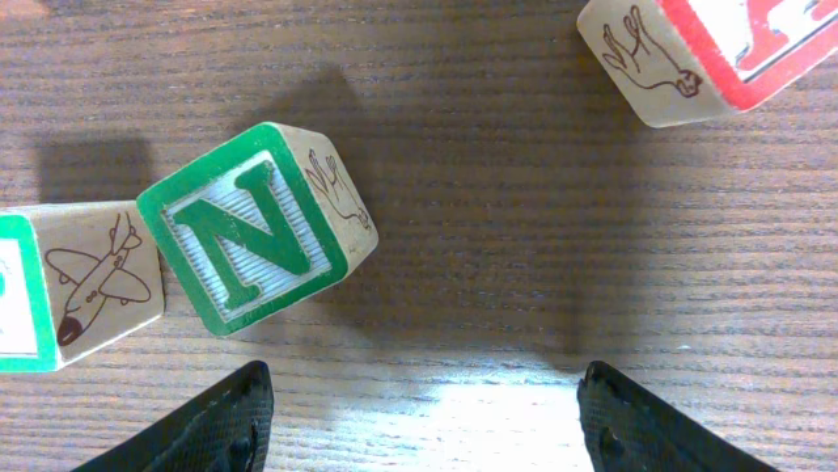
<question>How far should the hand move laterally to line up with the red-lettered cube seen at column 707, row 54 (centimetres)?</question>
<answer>Right: 4.4cm.</answer>
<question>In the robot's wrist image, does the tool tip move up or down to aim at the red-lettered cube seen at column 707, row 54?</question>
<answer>Up.</answer>
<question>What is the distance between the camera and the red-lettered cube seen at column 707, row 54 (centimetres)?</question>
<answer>6.3cm.</answer>
